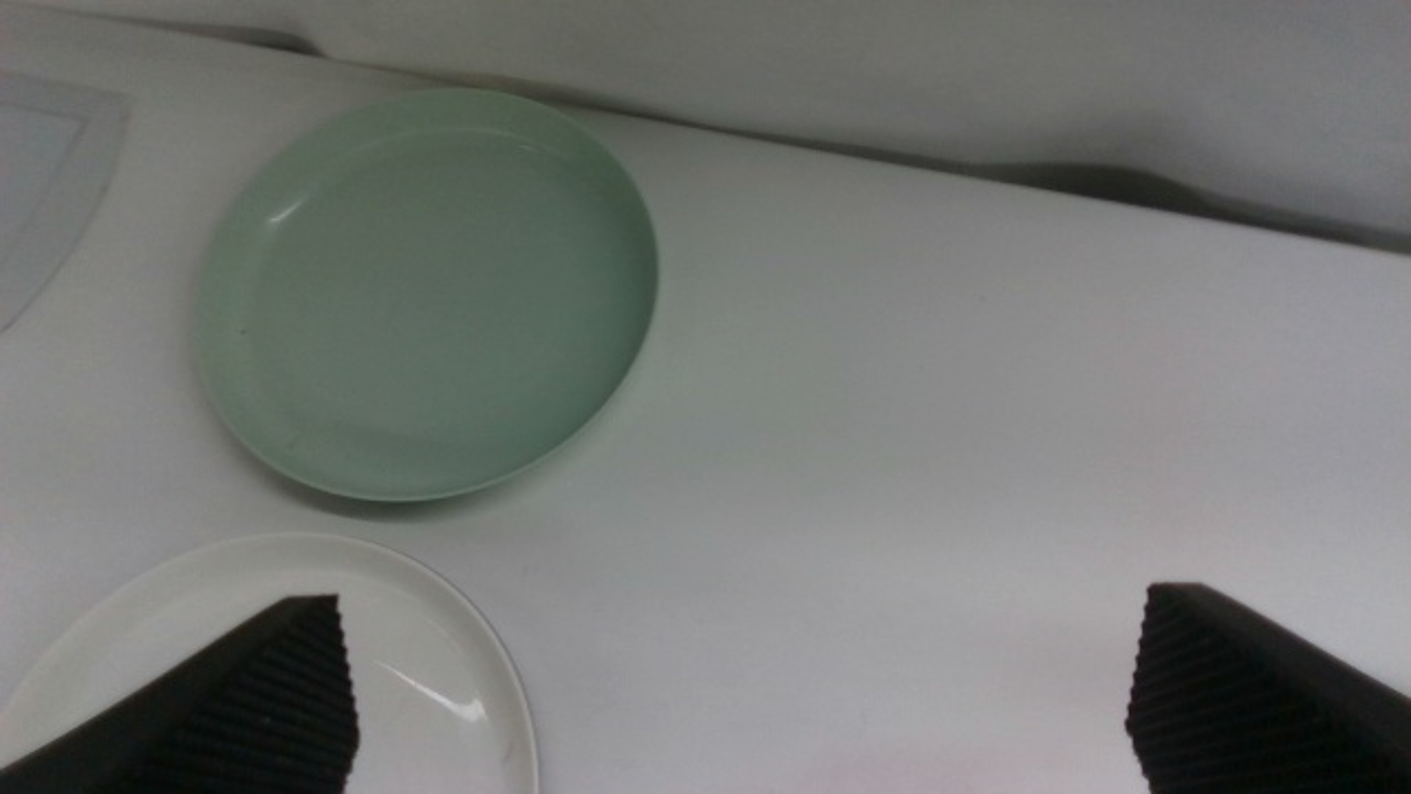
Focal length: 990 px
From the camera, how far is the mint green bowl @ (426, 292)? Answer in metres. Somewhere near 0.442 m.
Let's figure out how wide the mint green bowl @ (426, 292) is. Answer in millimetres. Just about 200 mm.
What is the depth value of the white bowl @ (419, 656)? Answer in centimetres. It's about 37.4 cm away.
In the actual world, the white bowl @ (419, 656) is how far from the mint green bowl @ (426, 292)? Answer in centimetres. Around 16.0 cm.
